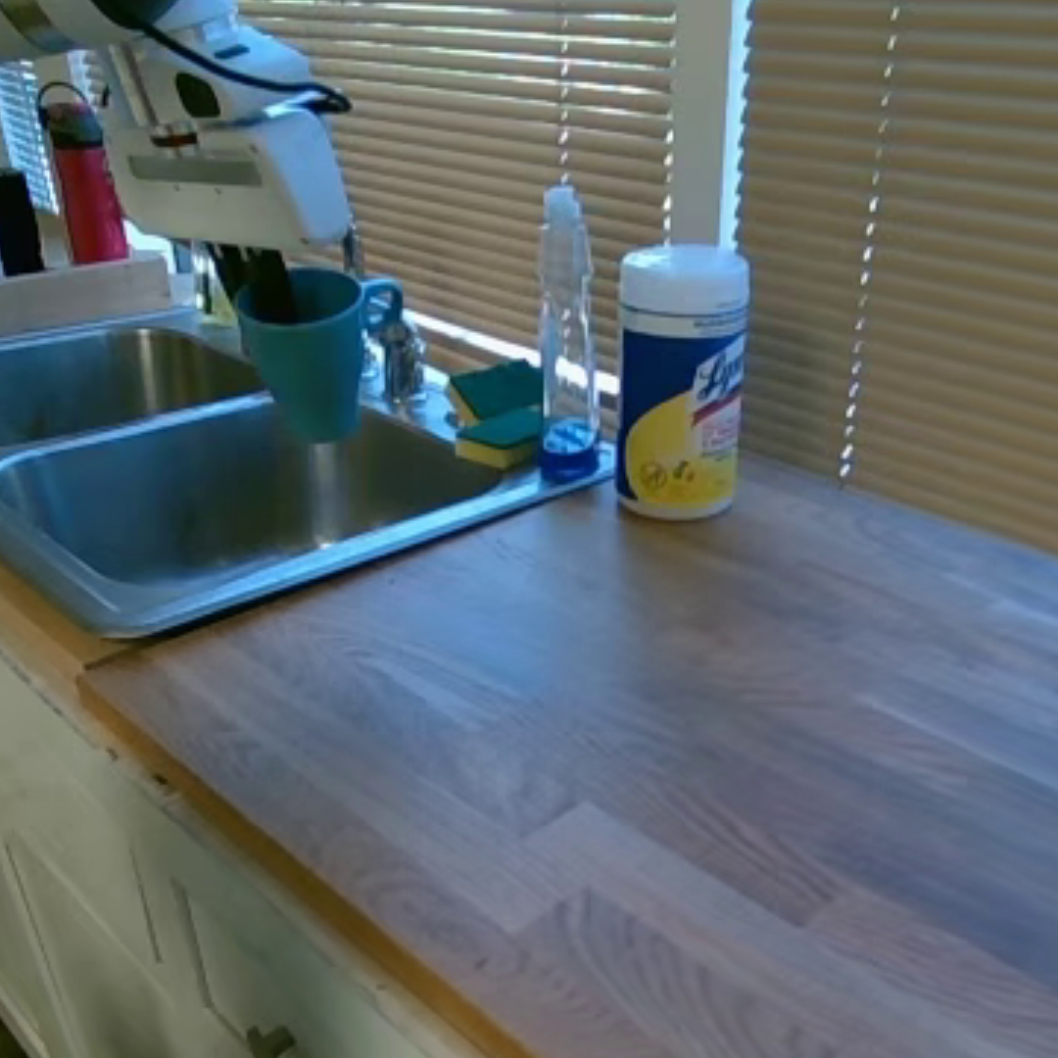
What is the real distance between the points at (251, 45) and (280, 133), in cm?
5.7
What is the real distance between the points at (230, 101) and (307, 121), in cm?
4.7
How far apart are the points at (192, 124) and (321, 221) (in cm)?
9.8
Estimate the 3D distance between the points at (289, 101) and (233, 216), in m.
0.08
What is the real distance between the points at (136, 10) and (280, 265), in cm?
19.6
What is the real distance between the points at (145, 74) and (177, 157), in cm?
7.0
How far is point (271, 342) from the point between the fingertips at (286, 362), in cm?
2.5
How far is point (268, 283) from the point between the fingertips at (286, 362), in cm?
6.3
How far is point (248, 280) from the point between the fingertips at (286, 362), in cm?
6.5
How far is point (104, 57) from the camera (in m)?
0.67
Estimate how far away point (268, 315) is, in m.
0.78
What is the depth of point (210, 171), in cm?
71.7
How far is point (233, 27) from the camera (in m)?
0.68
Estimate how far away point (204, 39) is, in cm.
66.3
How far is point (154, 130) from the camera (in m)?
0.70
